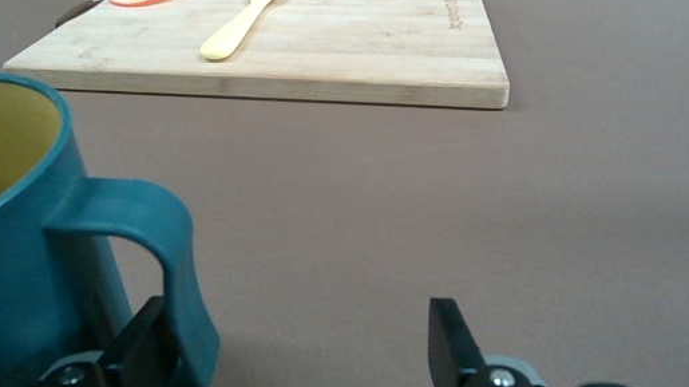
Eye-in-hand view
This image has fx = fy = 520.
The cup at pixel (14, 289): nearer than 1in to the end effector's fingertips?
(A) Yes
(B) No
(B) No
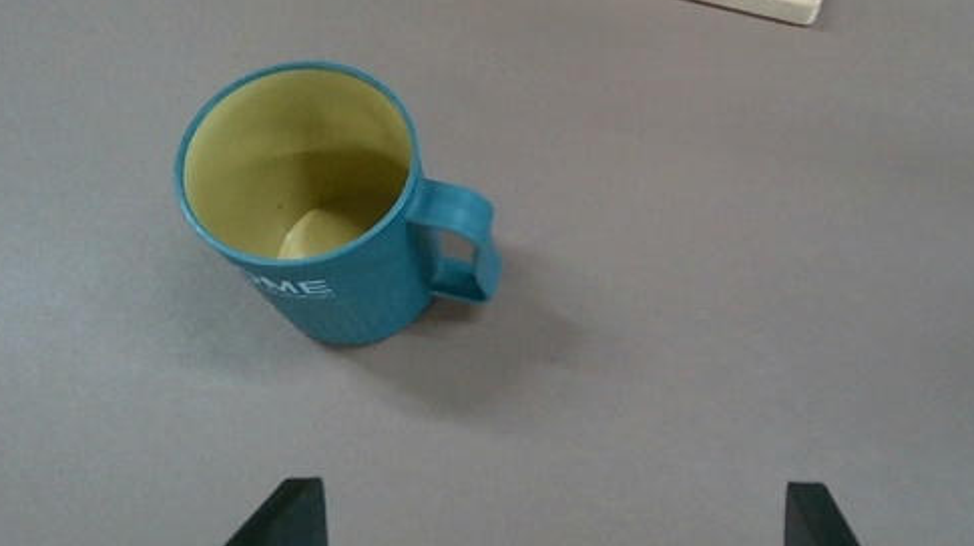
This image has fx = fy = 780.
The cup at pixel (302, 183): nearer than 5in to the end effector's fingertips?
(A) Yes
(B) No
(B) No
